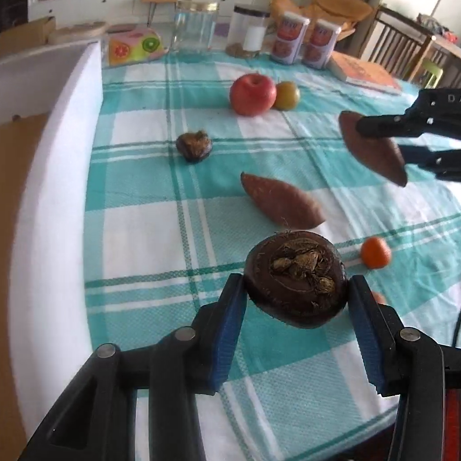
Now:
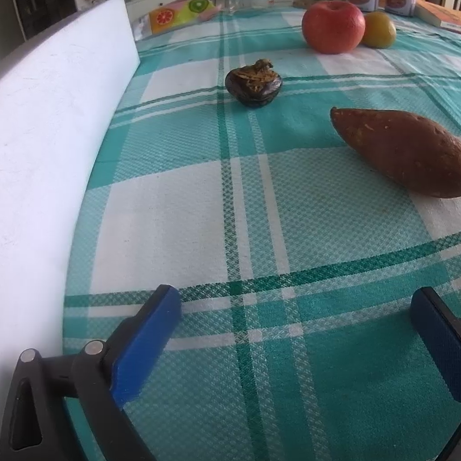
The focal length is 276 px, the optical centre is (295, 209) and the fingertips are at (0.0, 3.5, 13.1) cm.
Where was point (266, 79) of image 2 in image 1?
[203, 146]
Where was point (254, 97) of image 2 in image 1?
[194, 157]
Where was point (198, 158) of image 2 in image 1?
[161, 198]
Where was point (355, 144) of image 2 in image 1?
[253, 197]
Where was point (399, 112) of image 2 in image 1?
[279, 181]
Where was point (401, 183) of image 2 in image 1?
[276, 221]
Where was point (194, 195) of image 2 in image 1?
[162, 221]
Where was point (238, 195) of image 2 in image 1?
[188, 223]
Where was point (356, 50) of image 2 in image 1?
[266, 113]
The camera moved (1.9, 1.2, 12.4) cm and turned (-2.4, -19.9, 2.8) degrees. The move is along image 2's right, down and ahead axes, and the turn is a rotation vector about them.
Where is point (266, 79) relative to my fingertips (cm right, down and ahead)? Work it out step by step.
Match in image 1: (203, 146)
Lens distortion: too large to triangulate
Estimated depth ≈ 18.4 cm
Right of the camera ≈ -2.1 cm
Down from the camera ≈ -9.5 cm
From the fingertips = (right, down, depth) - fingertips = (-2.1, -9.5, 18.4) - (0.0, 3.5, 13.1) = (-2.1, -13.0, 5.3) cm
Between the fingers? no
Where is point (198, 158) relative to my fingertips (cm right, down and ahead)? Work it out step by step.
Match in image 1: (161, 198)
Lens distortion: too large to triangulate
Estimated depth ≈ 16.0 cm
Right of the camera ≈ -5.9 cm
Down from the camera ≈ -3.1 cm
From the fingertips = (right, down, depth) - fingertips = (-5.9, -3.1, 16.0) - (0.0, 3.5, 13.1) = (-5.9, -6.6, 2.9) cm
Between the fingers? no
